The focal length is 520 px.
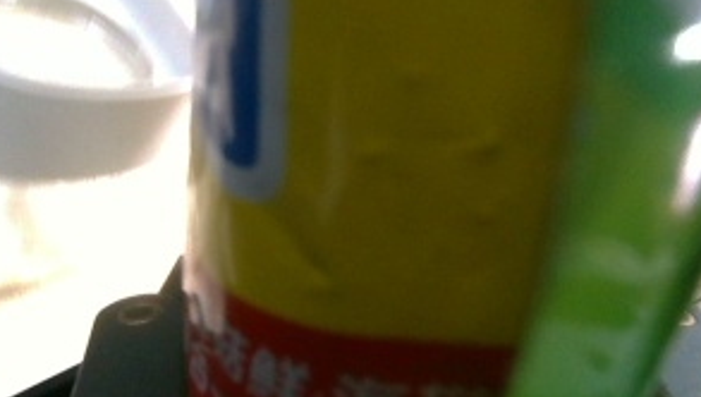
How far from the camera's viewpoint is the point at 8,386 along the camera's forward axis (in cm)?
16.3

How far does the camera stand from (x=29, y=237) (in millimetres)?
196

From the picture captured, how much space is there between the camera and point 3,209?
0.196m

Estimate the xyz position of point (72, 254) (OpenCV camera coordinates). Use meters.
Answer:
(-0.112, 0.023, 0.203)

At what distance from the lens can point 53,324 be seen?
7.20 inches

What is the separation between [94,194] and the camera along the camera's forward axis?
0.226 metres

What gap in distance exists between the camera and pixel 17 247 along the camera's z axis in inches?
7.51

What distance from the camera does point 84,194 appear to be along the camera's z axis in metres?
0.223

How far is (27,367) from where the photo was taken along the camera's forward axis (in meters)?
0.170

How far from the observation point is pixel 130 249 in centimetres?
22.0
